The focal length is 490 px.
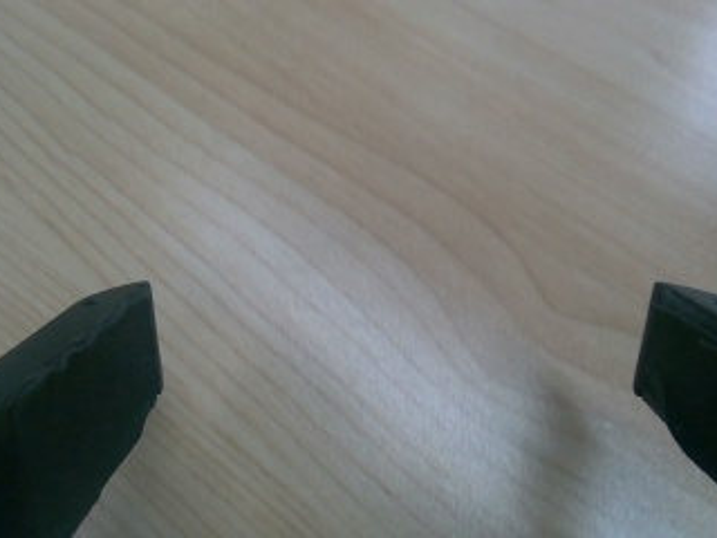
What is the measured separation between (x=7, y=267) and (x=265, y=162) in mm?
74

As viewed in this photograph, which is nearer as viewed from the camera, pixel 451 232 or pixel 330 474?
pixel 330 474

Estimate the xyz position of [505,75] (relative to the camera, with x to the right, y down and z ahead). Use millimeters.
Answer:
(50, -66, 164)

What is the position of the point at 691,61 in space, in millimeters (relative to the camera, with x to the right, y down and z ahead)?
(116, -72, 169)

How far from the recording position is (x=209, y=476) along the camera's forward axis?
10.4cm

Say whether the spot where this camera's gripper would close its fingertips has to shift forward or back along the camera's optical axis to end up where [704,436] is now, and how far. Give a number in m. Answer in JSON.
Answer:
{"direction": "back", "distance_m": 0.037}

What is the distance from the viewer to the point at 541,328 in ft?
0.40

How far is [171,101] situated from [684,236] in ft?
0.52

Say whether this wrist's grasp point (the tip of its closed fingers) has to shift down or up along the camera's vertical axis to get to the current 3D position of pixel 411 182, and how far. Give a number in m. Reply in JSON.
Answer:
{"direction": "up", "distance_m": 0.032}

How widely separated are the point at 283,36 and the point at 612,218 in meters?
0.12

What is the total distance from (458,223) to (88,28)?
15.0 cm

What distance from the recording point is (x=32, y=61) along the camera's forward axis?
0.539 ft

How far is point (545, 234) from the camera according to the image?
0.14 meters

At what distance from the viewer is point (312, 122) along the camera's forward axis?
0.15 meters

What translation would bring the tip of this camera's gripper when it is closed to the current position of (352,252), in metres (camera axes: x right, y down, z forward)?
(-0.009, -0.011, 0.019)

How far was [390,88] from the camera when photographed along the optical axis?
6.32 inches

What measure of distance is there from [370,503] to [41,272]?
101 mm

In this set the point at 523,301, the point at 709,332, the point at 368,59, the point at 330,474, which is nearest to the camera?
the point at 709,332

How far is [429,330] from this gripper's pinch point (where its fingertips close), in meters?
0.02

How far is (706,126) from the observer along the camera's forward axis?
0.15m

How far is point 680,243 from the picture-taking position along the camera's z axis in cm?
13.4

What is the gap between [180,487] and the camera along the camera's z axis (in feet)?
0.34

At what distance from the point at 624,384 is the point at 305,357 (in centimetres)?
7.6

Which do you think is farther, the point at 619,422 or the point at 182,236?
the point at 182,236

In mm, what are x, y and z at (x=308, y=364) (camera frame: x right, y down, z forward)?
(-12, 23, 116)

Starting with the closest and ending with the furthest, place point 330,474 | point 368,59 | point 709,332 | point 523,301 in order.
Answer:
1. point 709,332
2. point 330,474
3. point 523,301
4. point 368,59
